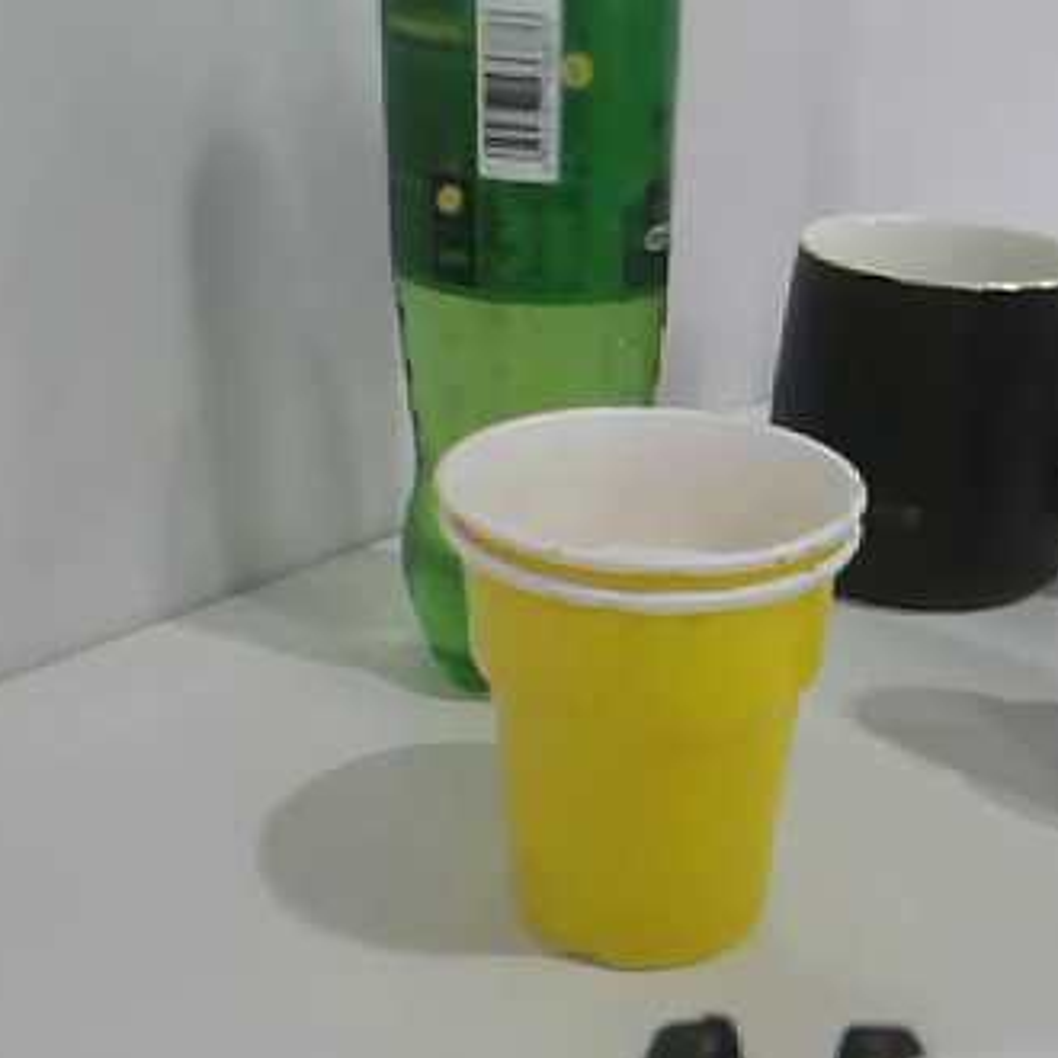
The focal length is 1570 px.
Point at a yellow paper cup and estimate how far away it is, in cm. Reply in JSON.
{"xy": [629, 498], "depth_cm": 29.3}
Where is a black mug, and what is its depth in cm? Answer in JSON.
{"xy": [944, 338], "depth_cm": 38.9}
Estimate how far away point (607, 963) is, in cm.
27.9
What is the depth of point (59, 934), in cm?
27.7
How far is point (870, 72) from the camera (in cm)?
56.9
